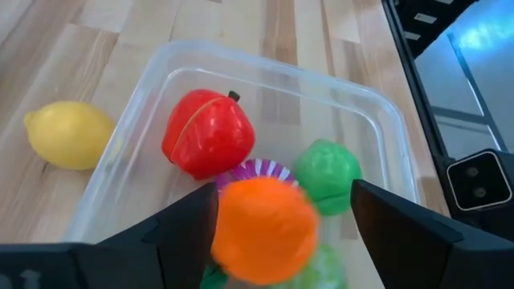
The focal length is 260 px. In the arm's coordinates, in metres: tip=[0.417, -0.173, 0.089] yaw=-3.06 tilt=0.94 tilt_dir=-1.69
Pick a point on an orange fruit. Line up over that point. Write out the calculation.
Orange fruit: at (263, 229)
Spot straight below the gripper: (273, 204)
Offset right in the picture ≈ -0.004 m
Offset up in the picture ≈ -0.011 m
Picture right, in the arm's axes = (cos(yaw), sin(yaw)) = (cos(-3.06), sin(-3.06)) = (-0.997, -0.082)
Picture up, in the arm's axes = (-sin(yaw), cos(yaw)) = (0.082, -0.997)
Move = offset right × picture right + offset up × picture up = -0.004 × (-0.997, -0.082) + (-0.011) × (0.082, -0.997) = (0.003, 0.011) m
Goal = tip + move = (0.417, -0.173) + (0.003, 0.011) = (0.420, -0.162) m
Distance to move = √(0.003² + 0.011²) = 0.011 m
Already lined up (within 0.02 m)? 0.011 < 0.02, so yes
